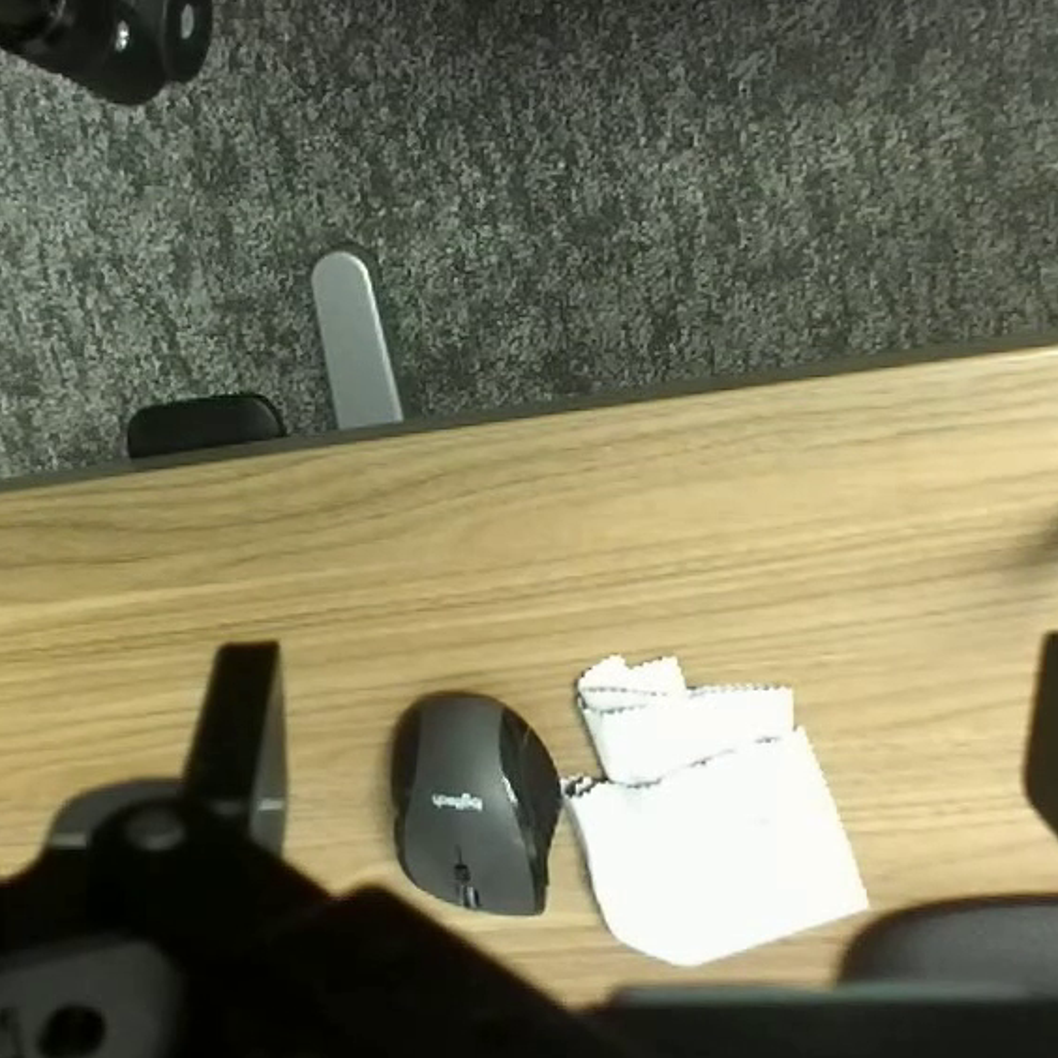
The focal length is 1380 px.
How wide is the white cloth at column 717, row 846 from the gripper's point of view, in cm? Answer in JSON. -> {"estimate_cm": 10}
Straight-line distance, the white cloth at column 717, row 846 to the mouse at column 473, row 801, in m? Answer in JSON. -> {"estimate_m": 0.10}
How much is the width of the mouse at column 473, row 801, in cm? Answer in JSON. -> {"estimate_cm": 7}
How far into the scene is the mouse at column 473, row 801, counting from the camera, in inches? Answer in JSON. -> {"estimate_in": 22}
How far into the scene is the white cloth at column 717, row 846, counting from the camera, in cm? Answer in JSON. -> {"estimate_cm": 56}
